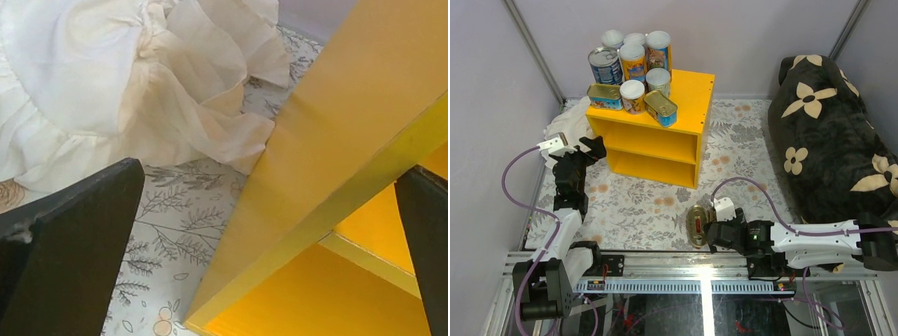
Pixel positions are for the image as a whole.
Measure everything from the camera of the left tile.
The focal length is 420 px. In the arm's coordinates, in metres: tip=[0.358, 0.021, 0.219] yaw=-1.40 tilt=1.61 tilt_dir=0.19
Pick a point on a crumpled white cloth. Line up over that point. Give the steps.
Crumpled white cloth: pixel (66, 70)
Where the gripper would land: (139, 328)
Offset right in the image ≈ -0.096 m
Offset up in the image ≈ 0.127 m
Image right, in the arm's axes = (cos(yaw), sin(yaw)) = (cos(-1.40), sin(-1.40)) = (0.170, -0.985)
Image up, in the arm's axes = (-sin(yaw), cos(yaw)) = (0.985, 0.170)
Move = offset right × image right + offset up × image up = -0.096 × (0.170, -0.985) + 0.127 × (0.985, 0.170) = (0.109, 0.116) m
Target = tip + move = (0.358, 0.021) + (0.109, 0.116) = (0.467, 0.137) m
Length of the move = √(0.109² + 0.116²) = 0.159 m
Lined up before the move (within 0.02 m)? 0.159 ≥ 0.02, so no
